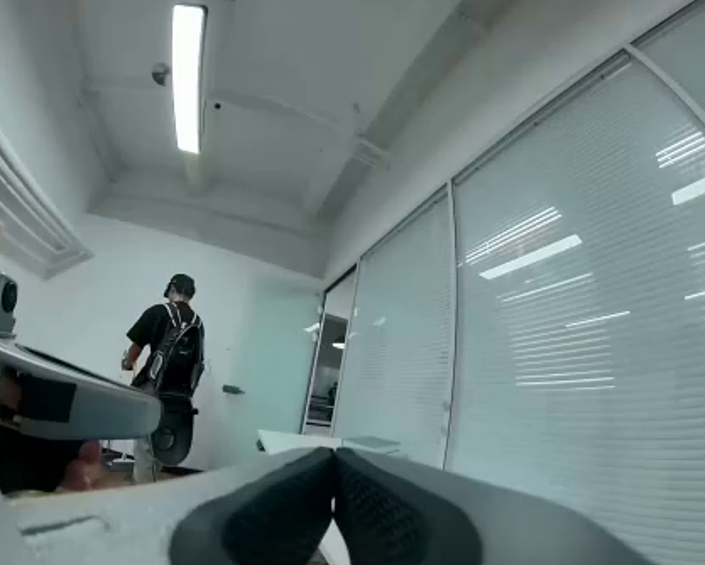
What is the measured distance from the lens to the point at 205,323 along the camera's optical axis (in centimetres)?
250.8

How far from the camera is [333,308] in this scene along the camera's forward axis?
320.4 centimetres

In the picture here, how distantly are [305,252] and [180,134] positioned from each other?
6.493ft

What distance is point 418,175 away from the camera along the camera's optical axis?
184.8 cm

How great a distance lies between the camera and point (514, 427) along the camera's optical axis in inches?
26.10

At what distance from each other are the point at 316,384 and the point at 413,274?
1.93m

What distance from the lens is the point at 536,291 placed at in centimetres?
78.5

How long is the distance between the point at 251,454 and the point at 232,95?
11.684ft

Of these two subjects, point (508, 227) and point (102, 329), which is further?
point (102, 329)

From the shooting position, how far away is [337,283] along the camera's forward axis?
2916 millimetres

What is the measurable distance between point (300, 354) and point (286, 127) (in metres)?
2.49

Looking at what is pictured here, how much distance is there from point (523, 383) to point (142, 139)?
4.12m

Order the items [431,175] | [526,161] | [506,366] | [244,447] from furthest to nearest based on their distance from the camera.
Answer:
[244,447]
[431,175]
[526,161]
[506,366]

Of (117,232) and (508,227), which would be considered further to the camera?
(117,232)

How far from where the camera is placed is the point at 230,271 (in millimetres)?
2839

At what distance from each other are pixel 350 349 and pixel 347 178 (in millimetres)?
2129

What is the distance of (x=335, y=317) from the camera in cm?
318.7

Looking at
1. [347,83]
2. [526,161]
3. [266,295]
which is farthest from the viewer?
[266,295]

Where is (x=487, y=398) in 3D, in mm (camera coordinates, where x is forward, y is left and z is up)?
(801, -494, -402)

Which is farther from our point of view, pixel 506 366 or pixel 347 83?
pixel 347 83

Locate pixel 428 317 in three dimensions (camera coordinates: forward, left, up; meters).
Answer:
(1.283, -0.394, -0.173)

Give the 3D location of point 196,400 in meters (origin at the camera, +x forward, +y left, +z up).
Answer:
(2.190, 1.622, -1.187)

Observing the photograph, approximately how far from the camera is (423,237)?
5.181 ft
